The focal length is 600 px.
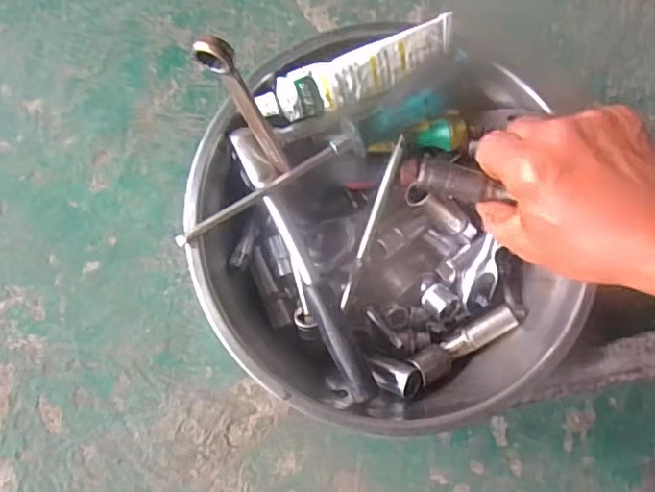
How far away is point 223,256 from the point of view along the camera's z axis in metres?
0.41

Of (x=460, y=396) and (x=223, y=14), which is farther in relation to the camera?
(x=223, y=14)

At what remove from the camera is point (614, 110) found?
31.7 cm

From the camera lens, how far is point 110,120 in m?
0.47

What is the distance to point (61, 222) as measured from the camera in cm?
44.8

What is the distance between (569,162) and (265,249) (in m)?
0.21

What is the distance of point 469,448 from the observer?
1.463 ft

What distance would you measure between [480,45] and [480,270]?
19.8cm

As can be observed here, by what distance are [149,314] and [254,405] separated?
0.10 meters

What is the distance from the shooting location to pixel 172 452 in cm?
43.2

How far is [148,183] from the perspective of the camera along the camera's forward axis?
0.46m

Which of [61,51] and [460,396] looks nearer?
[460,396]

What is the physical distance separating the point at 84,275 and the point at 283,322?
15.5cm

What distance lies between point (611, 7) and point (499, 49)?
0.364ft

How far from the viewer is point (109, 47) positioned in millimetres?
477

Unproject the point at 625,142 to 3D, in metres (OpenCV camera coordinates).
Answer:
(0.155, -0.054, 0.311)

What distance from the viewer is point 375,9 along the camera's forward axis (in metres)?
0.50

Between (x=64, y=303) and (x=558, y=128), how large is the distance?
356 millimetres

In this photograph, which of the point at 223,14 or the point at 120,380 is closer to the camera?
the point at 120,380

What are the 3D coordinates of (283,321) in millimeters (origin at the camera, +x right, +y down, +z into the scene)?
(-31, 53, 421)

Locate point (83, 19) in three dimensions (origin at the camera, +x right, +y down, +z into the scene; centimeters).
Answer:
(-19.6, -18.2, 48.0)
